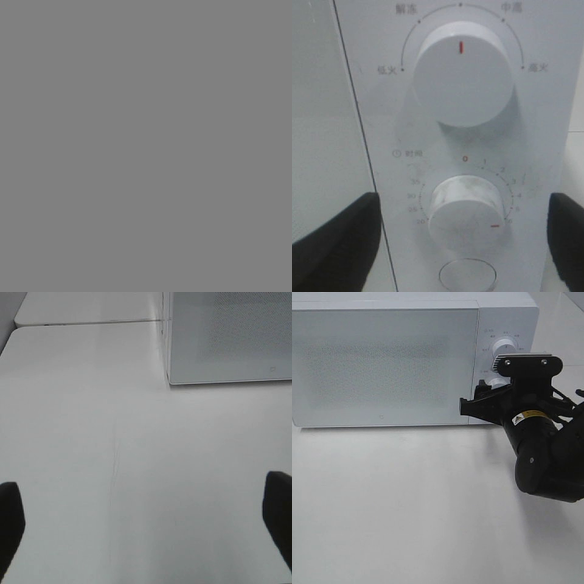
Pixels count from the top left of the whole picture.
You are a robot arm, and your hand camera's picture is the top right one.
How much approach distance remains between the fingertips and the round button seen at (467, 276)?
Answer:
~0.05 meters
